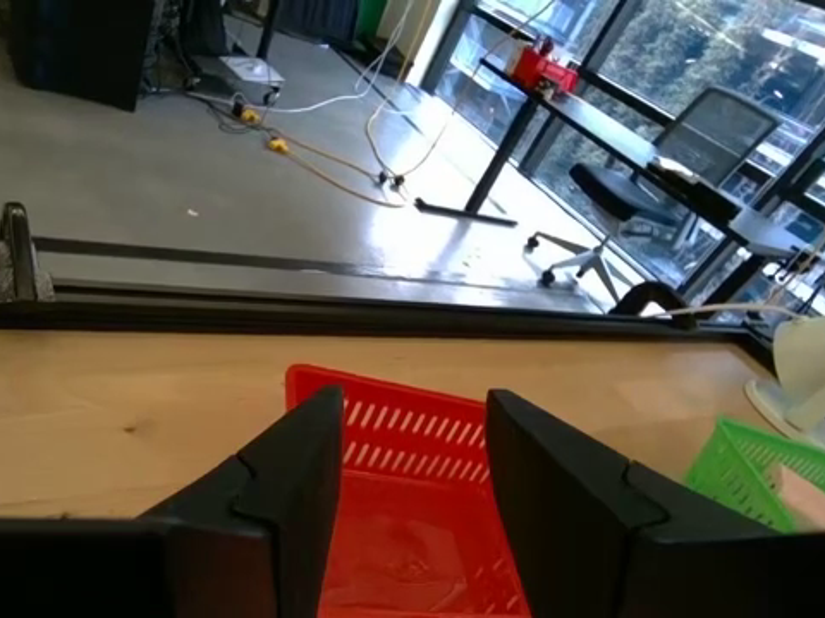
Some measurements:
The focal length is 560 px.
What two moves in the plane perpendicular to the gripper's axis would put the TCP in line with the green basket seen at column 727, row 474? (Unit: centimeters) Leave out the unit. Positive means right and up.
+23.8, -17.4

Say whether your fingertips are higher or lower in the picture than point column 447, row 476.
higher

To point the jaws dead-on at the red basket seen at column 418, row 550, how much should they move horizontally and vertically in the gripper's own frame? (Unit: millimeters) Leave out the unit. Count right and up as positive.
+18, -148

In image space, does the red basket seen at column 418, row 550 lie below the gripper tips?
yes

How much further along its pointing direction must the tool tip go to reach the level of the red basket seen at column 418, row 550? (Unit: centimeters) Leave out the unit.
12.2

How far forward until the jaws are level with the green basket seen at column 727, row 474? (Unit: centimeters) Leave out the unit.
21.8

